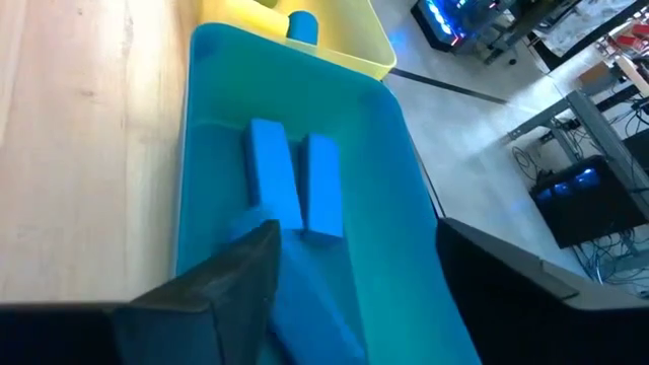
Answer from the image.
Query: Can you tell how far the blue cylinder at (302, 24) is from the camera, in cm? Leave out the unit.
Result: 26.5
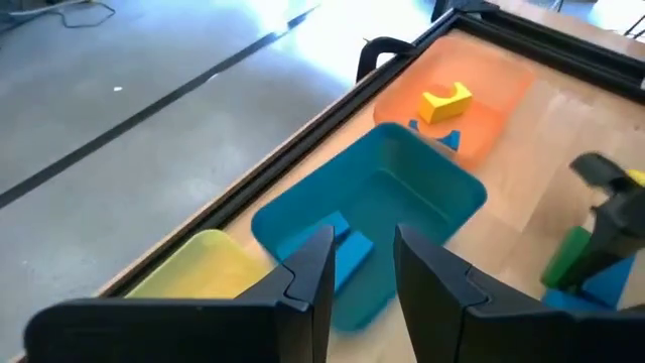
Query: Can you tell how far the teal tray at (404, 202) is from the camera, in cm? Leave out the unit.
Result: 35.9
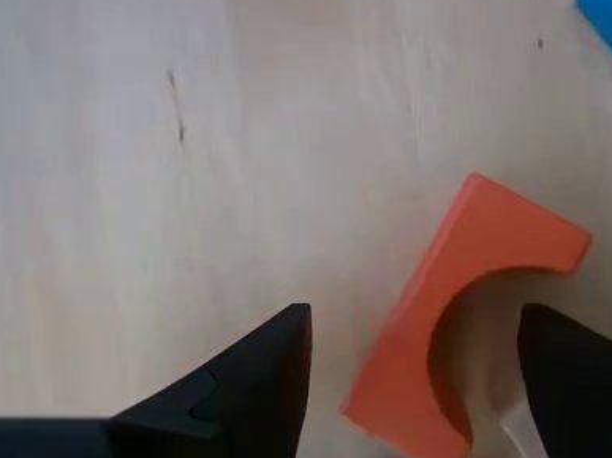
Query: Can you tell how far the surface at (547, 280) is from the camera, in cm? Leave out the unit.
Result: 12.8
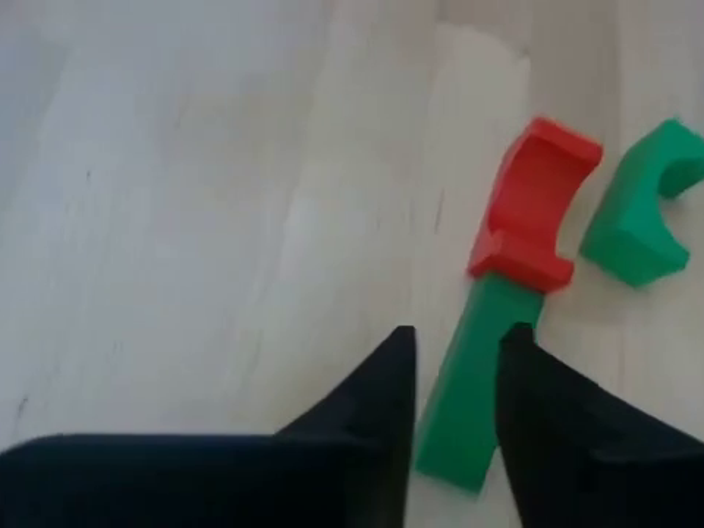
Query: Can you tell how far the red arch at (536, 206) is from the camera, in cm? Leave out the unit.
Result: 18.0
